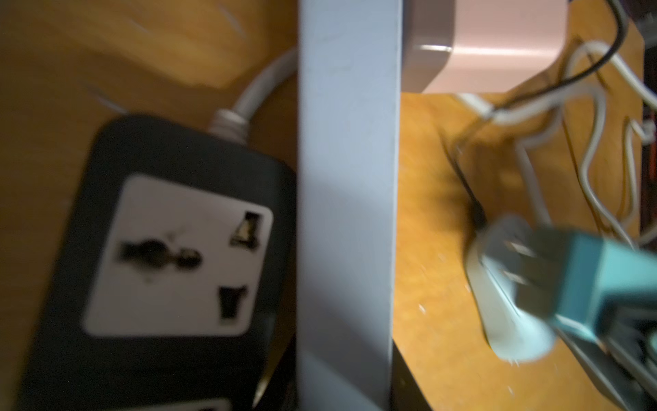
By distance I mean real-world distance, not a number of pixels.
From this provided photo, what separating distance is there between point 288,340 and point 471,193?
0.144m

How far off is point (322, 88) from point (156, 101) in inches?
2.35

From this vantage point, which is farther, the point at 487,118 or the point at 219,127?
the point at 487,118

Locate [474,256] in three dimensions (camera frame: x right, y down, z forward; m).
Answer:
(0.092, 0.031, 0.155)

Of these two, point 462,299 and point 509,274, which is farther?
point 462,299

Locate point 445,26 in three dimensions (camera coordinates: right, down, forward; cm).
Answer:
(3.2, -5.1, 6.9)

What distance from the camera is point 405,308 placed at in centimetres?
13.6

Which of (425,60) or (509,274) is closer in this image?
(425,60)

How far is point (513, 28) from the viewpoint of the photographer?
7.0 centimetres

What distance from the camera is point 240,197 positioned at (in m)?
0.064

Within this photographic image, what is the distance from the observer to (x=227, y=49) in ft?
0.285

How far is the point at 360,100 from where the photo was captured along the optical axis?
60 mm

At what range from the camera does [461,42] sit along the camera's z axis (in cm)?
7.1

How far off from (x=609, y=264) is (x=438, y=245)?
2.81 inches

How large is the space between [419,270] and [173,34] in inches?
6.01

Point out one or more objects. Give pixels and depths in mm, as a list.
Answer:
- black socket block [159,266]: 56 mm
- pink charger [498,43]: 71 mm

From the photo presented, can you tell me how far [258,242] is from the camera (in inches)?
2.61

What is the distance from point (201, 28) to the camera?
0.272ft
